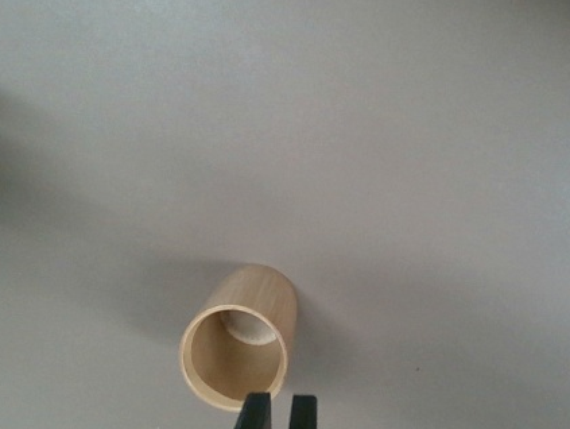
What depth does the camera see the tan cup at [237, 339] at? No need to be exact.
Depth: 49 centimetres.

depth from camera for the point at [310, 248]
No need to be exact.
About 49 centimetres.

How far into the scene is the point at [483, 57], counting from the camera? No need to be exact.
The camera is 45 centimetres from the point at [483, 57].

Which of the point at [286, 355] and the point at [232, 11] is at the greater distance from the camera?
The point at [232, 11] lies farther out.

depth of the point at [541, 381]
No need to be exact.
Roughly 49 centimetres from the viewpoint.

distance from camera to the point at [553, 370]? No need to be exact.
That's 49 centimetres.

